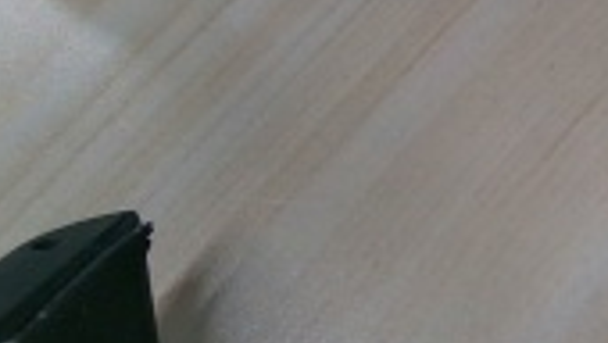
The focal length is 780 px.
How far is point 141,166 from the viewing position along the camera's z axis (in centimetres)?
11.6

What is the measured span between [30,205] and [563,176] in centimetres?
7.4

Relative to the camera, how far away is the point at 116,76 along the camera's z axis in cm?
12.4

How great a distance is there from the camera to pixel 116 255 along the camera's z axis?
81 millimetres

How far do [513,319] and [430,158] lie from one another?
26 mm

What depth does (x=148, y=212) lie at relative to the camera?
113 millimetres

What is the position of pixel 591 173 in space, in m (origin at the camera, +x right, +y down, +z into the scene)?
(0.041, 0.000, 0.104)

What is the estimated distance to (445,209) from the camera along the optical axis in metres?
0.106

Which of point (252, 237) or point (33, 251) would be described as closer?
point (33, 251)

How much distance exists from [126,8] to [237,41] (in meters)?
0.019

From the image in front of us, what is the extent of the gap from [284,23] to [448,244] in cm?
4.5

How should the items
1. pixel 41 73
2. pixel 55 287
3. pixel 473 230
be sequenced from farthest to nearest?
pixel 41 73 → pixel 473 230 → pixel 55 287

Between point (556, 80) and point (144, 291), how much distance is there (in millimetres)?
66

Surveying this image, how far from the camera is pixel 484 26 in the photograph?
0.119 meters

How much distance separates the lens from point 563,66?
0.113 metres

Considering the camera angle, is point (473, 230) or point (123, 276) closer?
point (123, 276)

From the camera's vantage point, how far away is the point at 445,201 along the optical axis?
10.6 cm

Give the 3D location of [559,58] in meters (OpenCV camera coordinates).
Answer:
(0.039, -0.017, 0.114)

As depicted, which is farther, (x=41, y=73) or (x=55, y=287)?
(x=41, y=73)

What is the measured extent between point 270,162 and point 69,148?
0.029 m

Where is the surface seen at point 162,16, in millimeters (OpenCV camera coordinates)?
(-21, -24, 129)

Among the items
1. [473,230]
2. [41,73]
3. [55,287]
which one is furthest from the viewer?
[41,73]

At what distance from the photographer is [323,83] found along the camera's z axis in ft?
0.387
